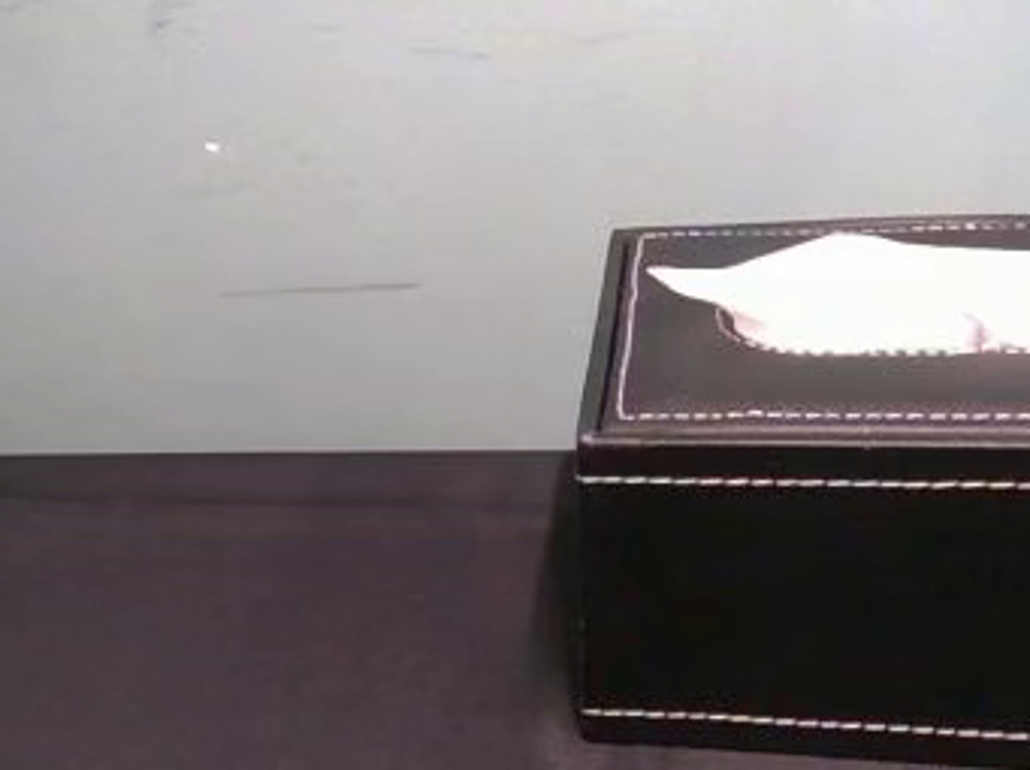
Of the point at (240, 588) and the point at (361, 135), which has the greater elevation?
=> point at (361, 135)
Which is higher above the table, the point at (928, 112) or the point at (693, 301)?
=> point at (693, 301)
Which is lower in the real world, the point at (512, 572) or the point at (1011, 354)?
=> point at (512, 572)
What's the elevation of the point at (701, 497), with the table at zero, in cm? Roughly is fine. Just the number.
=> 8
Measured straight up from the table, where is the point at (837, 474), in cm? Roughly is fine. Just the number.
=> 9
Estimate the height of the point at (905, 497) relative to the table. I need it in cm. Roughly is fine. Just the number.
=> 8
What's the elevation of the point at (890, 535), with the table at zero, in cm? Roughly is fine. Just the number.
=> 7
